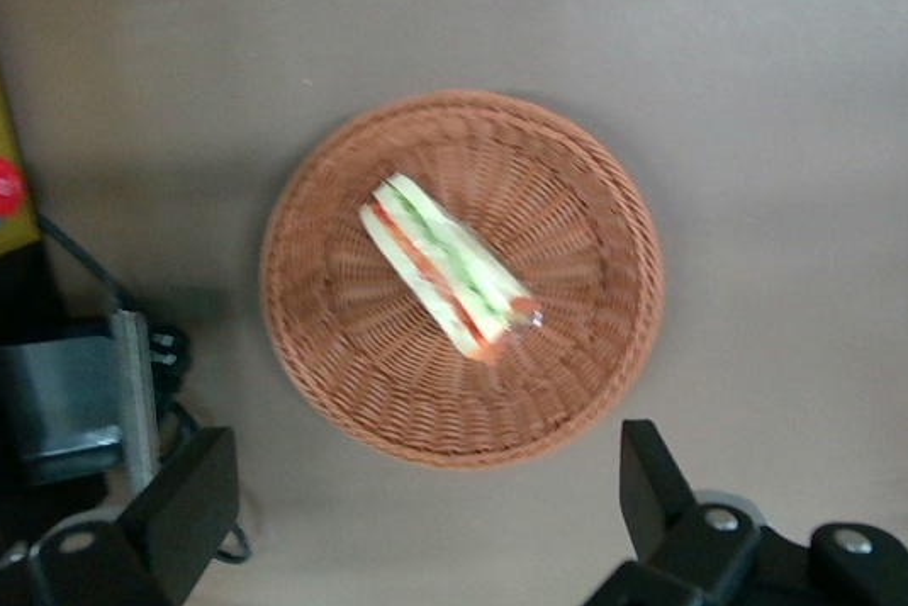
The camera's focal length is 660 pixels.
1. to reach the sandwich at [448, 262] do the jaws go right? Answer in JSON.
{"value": false}
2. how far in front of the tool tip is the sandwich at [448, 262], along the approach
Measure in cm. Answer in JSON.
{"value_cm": 27.3}
